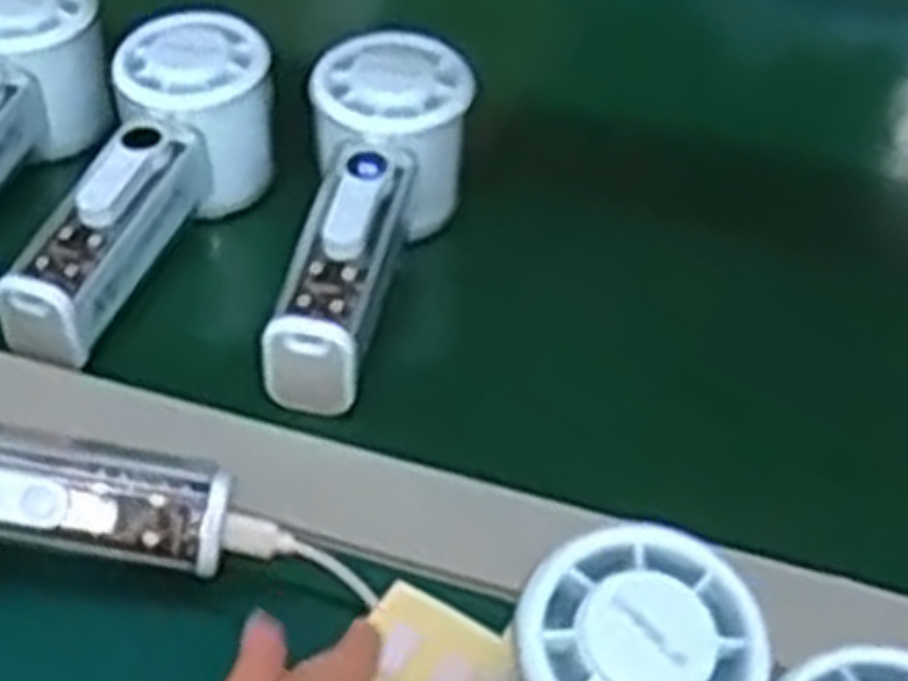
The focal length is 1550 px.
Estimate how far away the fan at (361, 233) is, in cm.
55.3
